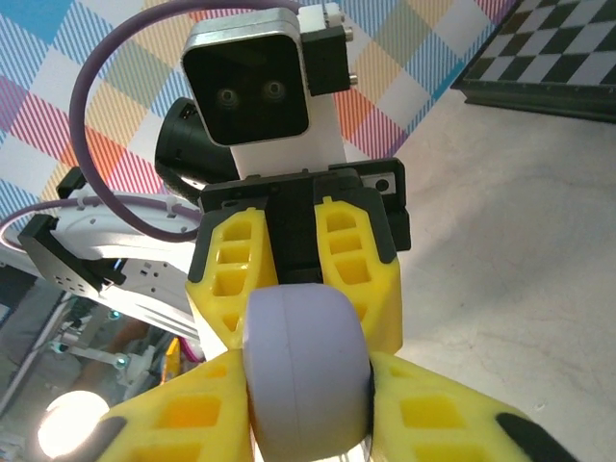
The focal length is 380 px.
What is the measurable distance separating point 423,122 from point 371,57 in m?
0.161

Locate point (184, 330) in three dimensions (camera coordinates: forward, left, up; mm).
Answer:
(482, 152, -126)

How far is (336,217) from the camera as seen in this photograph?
0.455 feet

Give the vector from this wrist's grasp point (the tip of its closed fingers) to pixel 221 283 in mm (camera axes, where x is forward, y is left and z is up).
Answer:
(33, 29, 18)

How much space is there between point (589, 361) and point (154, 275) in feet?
1.460

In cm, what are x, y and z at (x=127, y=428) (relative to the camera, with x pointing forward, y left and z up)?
(6.0, 2.8, -3.1)

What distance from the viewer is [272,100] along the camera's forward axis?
0.140m

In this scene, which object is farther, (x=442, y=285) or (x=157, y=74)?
(x=157, y=74)

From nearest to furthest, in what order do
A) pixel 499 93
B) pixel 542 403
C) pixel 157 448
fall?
1. pixel 157 448
2. pixel 542 403
3. pixel 499 93

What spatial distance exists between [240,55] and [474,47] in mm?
795

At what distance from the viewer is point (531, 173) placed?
0.458m

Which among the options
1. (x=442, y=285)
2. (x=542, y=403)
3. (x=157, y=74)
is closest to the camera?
(x=542, y=403)

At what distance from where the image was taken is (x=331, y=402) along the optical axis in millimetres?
70

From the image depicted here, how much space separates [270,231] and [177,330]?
0.368 meters

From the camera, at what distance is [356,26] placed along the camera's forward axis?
2.292 feet

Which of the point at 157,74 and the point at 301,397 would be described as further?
the point at 157,74

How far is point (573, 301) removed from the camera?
34.8 centimetres

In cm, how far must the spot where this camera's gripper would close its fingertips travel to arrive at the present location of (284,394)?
2.5

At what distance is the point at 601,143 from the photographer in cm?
40.4

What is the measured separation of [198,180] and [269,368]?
9.05 inches

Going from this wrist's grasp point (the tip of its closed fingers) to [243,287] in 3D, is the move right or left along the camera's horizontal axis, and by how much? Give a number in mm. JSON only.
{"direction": "left", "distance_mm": 21}

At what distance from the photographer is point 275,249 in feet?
0.574

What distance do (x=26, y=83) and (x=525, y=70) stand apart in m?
0.783

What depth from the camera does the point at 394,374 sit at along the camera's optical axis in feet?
0.254

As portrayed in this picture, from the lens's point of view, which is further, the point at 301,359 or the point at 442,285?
the point at 442,285

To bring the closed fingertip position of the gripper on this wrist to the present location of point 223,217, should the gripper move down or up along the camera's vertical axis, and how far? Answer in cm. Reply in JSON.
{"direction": "up", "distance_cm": 4.1}

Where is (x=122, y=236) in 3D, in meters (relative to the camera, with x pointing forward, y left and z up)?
(0.345, 0.166, -0.004)
